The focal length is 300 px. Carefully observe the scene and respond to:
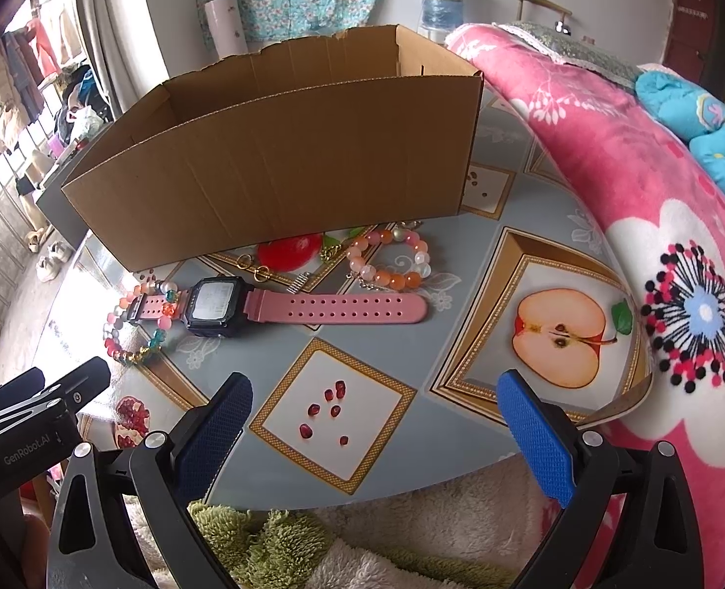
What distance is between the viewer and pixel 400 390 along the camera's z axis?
145 millimetres

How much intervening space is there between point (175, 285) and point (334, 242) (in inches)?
4.61

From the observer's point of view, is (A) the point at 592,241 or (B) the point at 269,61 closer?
(A) the point at 592,241

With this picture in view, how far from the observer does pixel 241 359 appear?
0.163 metres

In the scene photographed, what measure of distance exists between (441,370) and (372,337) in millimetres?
41

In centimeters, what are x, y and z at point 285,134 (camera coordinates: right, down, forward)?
(-3.8, -7.8, 13.0)

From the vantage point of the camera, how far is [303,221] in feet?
0.627

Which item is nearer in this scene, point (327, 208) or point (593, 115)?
point (327, 208)

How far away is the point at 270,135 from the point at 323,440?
0.494 feet

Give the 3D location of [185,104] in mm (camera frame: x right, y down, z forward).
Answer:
(-206, -216, 253)

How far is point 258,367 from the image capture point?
0.522ft

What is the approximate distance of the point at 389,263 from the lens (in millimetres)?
185

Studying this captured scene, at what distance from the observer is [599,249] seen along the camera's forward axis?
16.9 cm

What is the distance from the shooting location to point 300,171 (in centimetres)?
15.5

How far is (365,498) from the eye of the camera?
0.389ft

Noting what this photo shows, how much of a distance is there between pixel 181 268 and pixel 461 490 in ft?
0.767

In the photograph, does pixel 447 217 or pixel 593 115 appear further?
pixel 593 115
